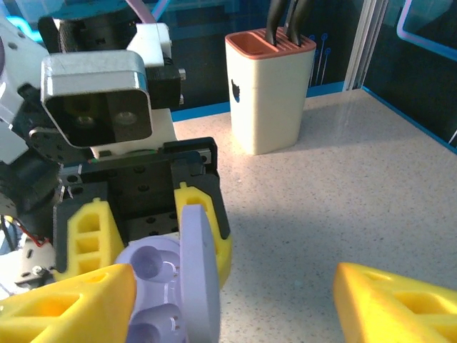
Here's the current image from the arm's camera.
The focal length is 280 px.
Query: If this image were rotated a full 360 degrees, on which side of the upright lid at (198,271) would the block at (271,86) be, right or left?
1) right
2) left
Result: 1)
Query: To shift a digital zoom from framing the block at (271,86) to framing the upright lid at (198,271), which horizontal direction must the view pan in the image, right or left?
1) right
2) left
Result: 2)
